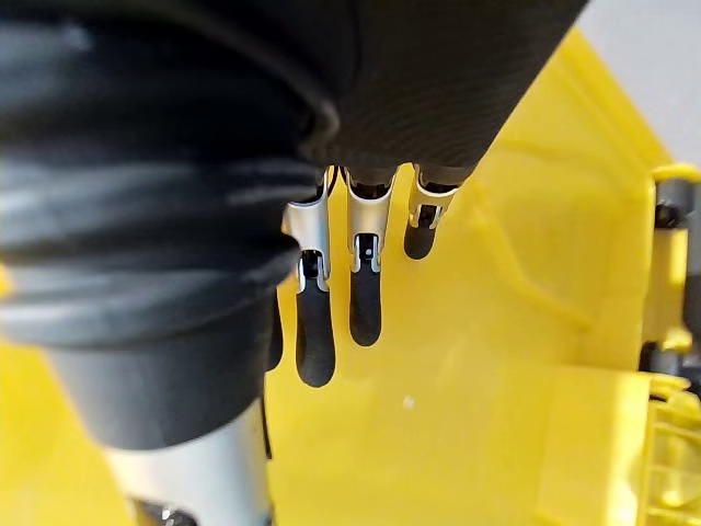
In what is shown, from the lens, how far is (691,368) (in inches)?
7.77

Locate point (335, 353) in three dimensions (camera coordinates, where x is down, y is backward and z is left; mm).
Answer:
(33, -144, 2)

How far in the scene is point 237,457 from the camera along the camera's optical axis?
7.0 centimetres

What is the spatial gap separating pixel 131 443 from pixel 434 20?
0.088 metres

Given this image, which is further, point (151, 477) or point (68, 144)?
point (151, 477)

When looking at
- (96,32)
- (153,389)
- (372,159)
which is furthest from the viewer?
(372,159)

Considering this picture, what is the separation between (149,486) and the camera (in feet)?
0.207

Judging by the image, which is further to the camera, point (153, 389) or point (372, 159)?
point (372, 159)

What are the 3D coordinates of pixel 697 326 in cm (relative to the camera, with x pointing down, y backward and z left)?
(3.0, -19.9, -21.8)

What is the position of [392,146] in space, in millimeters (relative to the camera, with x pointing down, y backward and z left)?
(-31, -79, -12)

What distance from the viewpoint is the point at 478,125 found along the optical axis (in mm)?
75

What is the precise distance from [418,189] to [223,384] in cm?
9.1

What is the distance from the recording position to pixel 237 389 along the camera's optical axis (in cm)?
6.8

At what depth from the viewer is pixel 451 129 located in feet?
0.247

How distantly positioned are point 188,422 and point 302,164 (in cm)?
5.4

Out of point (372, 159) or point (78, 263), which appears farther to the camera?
point (372, 159)

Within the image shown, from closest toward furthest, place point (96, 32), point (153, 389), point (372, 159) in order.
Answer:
1. point (96, 32)
2. point (153, 389)
3. point (372, 159)

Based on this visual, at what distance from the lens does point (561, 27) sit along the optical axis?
0.185 ft

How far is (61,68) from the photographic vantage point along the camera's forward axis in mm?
37

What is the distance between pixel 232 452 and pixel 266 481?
0.069 feet

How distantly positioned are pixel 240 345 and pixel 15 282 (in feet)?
0.120

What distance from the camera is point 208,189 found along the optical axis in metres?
0.052

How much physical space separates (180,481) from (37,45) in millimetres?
71
